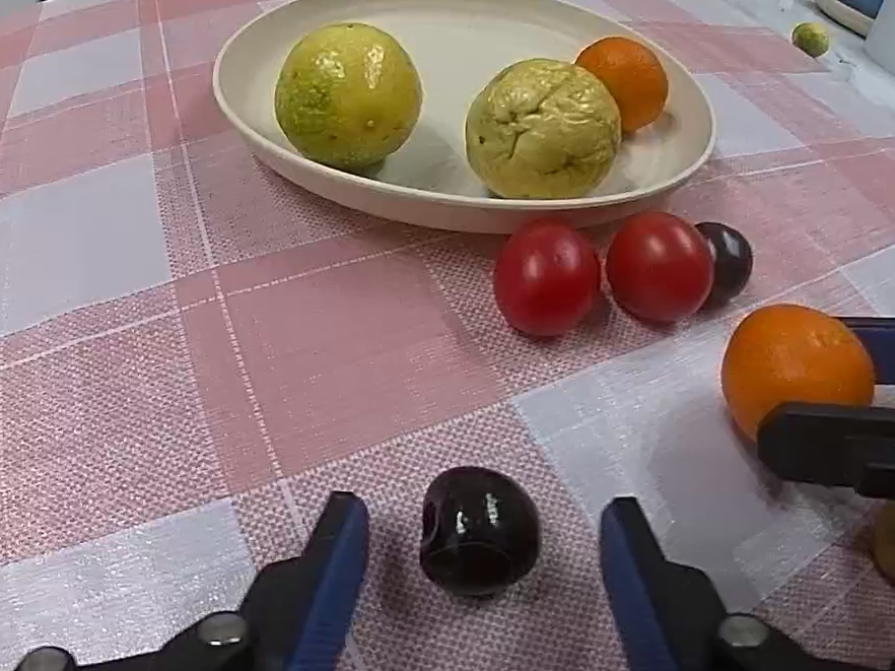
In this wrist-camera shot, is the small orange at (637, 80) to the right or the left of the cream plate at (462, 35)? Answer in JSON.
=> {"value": "right"}
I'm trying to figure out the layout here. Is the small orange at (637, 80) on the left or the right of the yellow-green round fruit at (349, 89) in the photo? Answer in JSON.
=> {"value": "right"}
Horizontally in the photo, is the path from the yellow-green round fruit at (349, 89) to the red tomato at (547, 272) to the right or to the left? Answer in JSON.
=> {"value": "right"}
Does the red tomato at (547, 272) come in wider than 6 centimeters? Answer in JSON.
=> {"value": false}
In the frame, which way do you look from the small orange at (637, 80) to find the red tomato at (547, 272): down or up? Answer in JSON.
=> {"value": "down"}
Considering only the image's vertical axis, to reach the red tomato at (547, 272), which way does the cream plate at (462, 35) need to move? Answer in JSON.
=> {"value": "down"}
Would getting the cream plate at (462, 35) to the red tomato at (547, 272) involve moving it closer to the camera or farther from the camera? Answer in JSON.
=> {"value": "closer"}
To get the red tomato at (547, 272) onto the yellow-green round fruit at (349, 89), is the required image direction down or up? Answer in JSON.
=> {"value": "up"}
